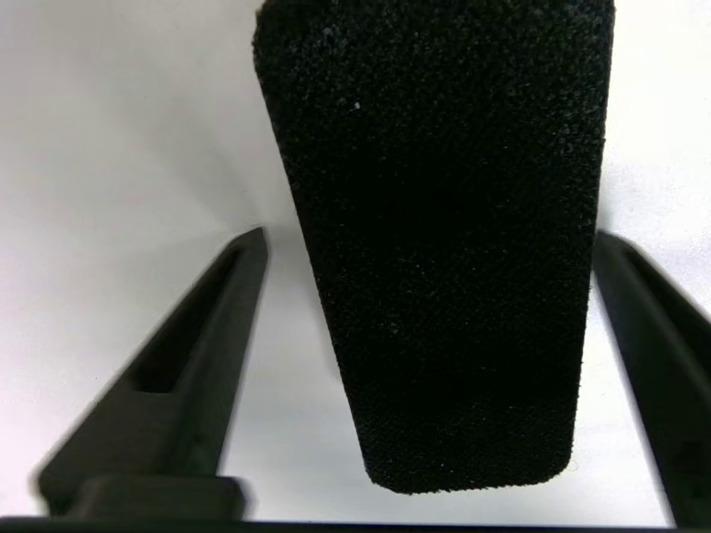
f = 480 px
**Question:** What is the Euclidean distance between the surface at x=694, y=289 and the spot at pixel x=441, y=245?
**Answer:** approximately 8.8 cm

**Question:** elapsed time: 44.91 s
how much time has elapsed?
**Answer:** 44.91 s

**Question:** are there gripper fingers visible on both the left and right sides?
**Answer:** yes, there's one on each side.

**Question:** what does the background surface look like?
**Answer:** it's a plain, whitish surface with some soft shadows.

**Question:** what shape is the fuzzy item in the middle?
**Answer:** it's a long tapered shape with rounded corners, narrower toward the bottom of the photo.

